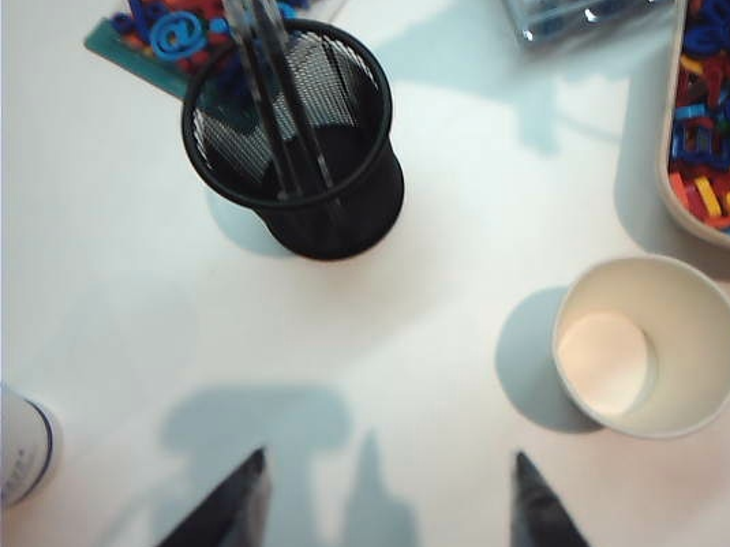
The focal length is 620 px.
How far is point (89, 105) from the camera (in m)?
0.382
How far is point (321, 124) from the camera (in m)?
0.360
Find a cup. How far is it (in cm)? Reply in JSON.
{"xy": [647, 334], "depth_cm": 32.4}
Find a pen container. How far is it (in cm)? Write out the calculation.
Location: (322, 223)
Opposite edges: (213, 58), (400, 206)
Span in the image = √((400 - 213)² + (206 - 58)²) = 238 px
Real span ≈ 12.5 cm
Depth = focal length · real span / span in the image = 620 · 12.5 / 238 = 32.6 cm
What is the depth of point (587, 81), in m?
0.377
